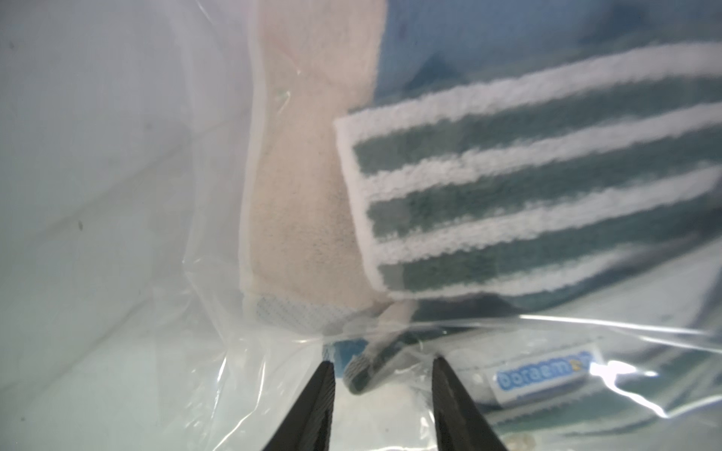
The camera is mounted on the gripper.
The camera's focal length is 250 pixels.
In this picture, how far from the camera is point column 184, row 125 in inches? Reply in plain English.

It's 5 in away.

So how far is point column 183, row 433 from point column 150, row 396 in inches? Reply in plain English.

About 1 in.

How far is point column 183, row 433 from me, looking through this camera in inches? Reply in plain English.

Point column 183, row 433 sits about 5 in away.

